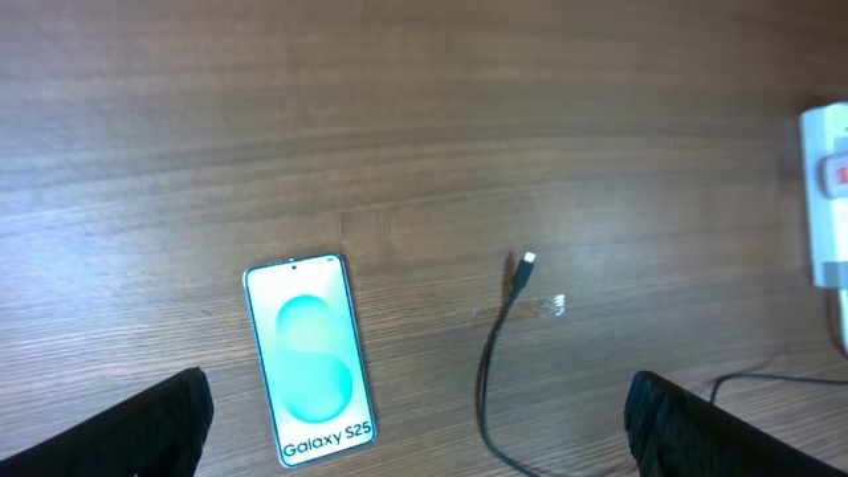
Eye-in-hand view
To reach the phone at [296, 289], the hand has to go left.
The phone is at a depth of 30.7 centimeters.
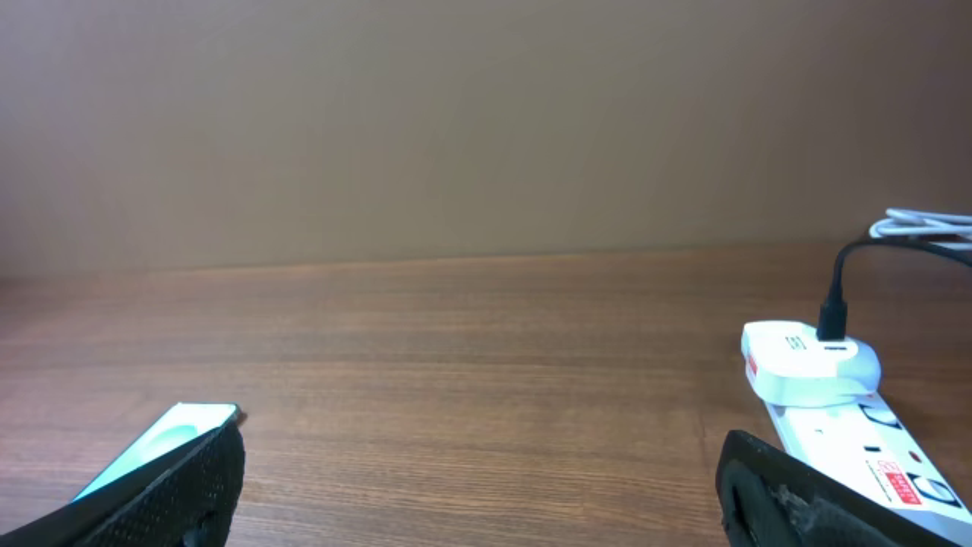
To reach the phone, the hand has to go left.
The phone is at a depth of 40.6 centimeters.
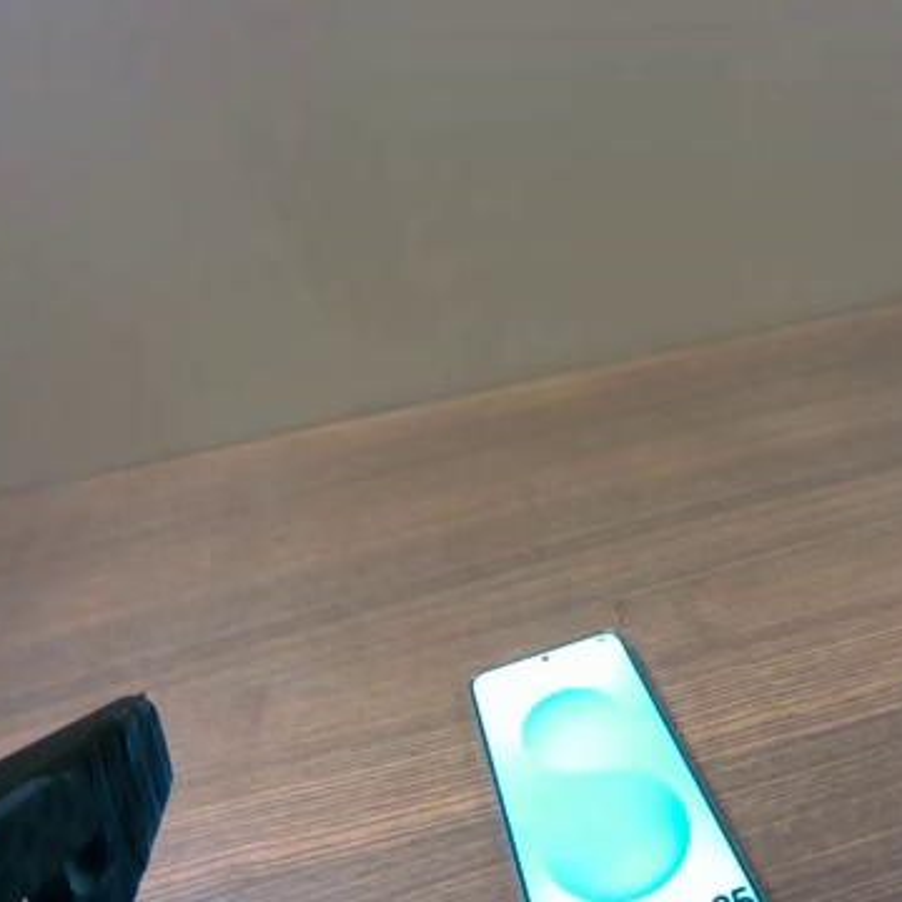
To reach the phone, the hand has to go right.
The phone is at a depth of 27.6 centimeters.
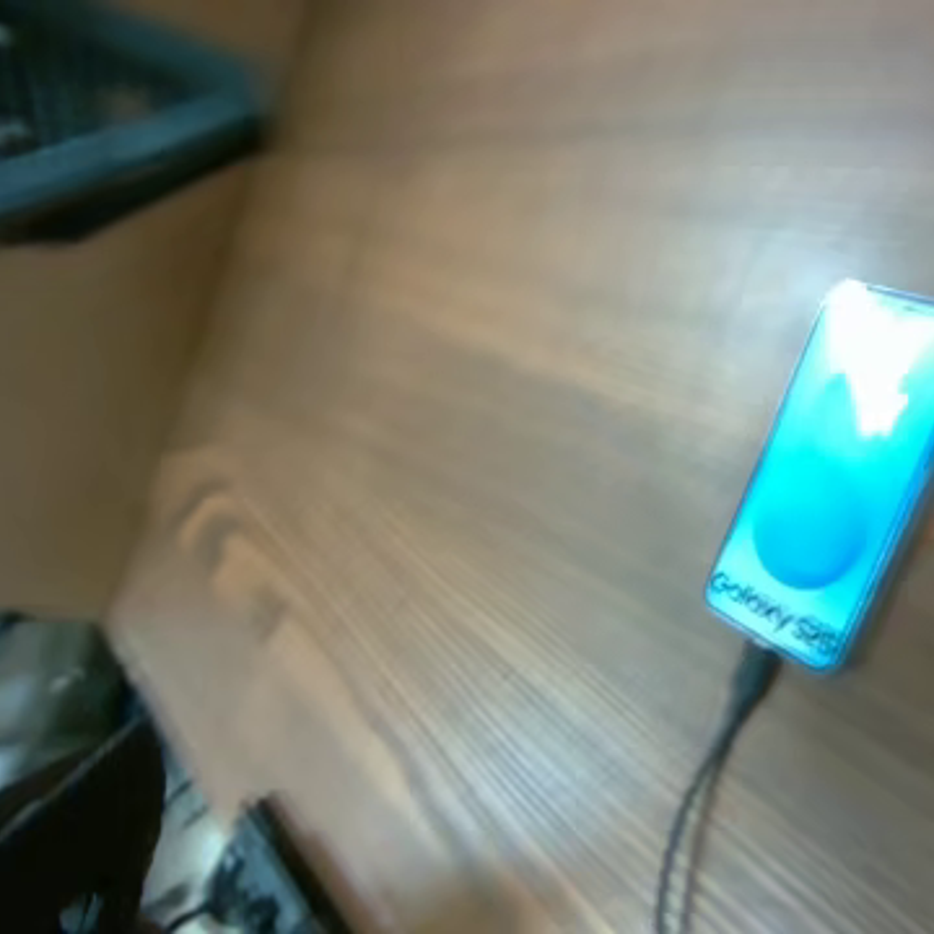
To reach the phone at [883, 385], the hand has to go right.
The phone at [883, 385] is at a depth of 32.9 centimeters.
